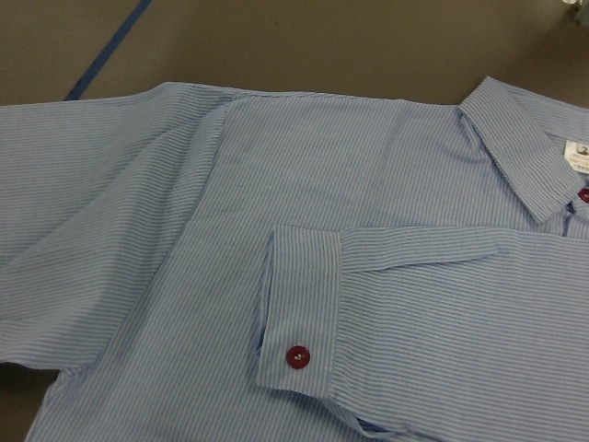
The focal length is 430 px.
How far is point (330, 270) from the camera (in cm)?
27.1
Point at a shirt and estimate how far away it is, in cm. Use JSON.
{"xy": [236, 264], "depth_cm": 27.0}
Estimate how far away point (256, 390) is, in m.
0.243
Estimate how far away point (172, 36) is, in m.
0.356
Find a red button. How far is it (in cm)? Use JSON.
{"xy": [297, 356], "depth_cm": 24.6}
